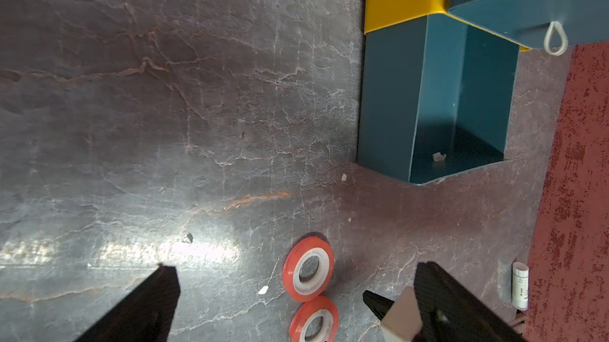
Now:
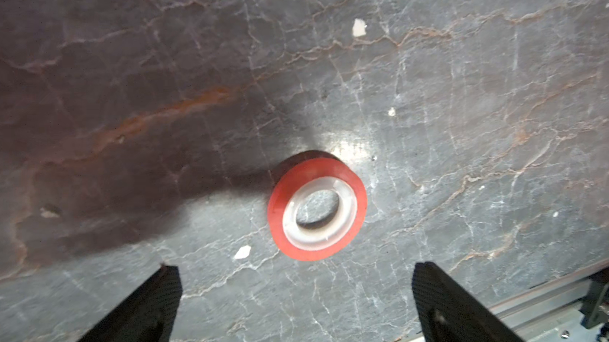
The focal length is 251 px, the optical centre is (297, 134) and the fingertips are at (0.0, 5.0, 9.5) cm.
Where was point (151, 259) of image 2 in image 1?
[218, 282]
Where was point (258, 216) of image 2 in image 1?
[278, 266]
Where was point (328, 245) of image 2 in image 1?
[309, 293]
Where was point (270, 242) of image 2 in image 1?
[278, 286]
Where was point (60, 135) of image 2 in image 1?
[215, 197]
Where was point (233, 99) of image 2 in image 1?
[289, 197]
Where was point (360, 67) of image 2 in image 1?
[341, 194]
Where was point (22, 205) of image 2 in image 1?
[178, 231]
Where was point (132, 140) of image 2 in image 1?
[242, 207]
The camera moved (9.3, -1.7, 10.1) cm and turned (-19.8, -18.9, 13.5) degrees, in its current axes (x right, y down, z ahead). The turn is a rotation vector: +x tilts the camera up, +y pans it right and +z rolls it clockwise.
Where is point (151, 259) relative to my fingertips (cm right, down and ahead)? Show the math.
In image 1: (218, 282)
Lens distortion: small
With the camera's turn undone = (218, 282) rotated by (19.8, 18.9, -13.5) degrees = (329, 182)
Shift in x = 329 − 151 = 178 px
Pixels from centre = 329 − 297 = 32 px
Depth = (focal length × move right − pixels from centre × move ahead) / shift = (251 × 9.3 − 32 × 10.1) / 178 = (2334.3 − 323.2) / 178 = 2011.1 / 178 = 11.3 cm
Right of the camera ≈ -6.6 cm
Down from the camera ≈ 5.3 cm
Offset = (right, down, depth) − fingertips = (-6.6, 5.3, 11.3) − (0.0, 5.0, 9.5) = (-6.6, 0.3, 1.8) cm
If I closed now, would that point be between the fingertips? no
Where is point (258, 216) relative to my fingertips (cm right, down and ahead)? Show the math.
In image 1: (278, 266)
Lens distortion: small
With the camera's turn undone = (278, 266) rotated by (19.8, 18.9, -13.5) degrees = (380, 164)
Shift in x = 380 − 258 = 122 px
Pixels from centre = 380 − 297 = 83 px
Depth = (focal length × move right − pixels from centre × move ahead) / shift = (251 × 9.3 − 83 × 10.1) / 122 = (2334.3 − 838.3) / 122 = 1496 / 122 = 12.3 cm
Right of the camera ≈ -1.9 cm
Down from the camera ≈ 3.8 cm
Offset = (right, down, depth) − fingertips = (-1.9, 3.8, 12.3) − (0.0, 5.0, 9.5) = (-1.9, -1.2, 2.8) cm
If I closed now, would that point be between the fingertips? no
